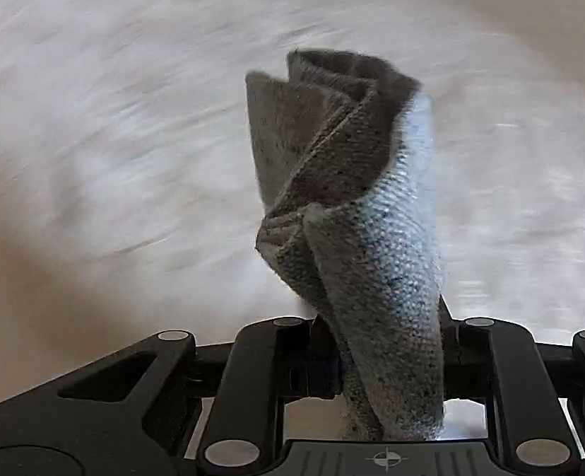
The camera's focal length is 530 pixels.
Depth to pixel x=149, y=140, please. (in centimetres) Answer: 44.9
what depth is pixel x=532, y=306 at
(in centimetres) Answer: 46.2
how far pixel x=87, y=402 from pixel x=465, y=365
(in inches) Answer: 2.8
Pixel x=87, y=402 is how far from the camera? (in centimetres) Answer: 7.5
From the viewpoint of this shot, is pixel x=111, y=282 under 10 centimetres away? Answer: No
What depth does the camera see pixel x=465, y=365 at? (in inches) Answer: 3.9
